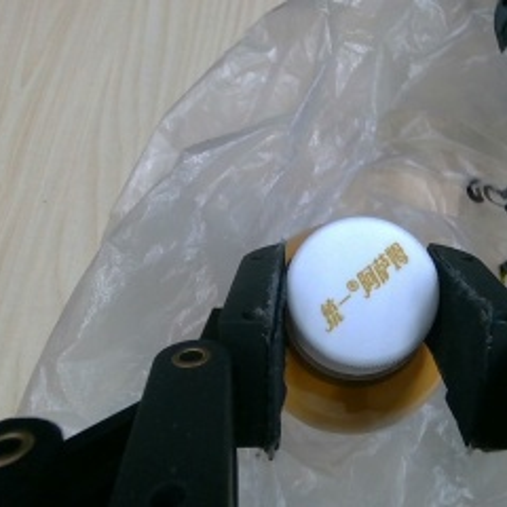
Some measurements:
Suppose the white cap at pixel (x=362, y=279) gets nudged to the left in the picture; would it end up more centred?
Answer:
yes
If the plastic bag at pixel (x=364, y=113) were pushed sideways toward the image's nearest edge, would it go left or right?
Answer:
right
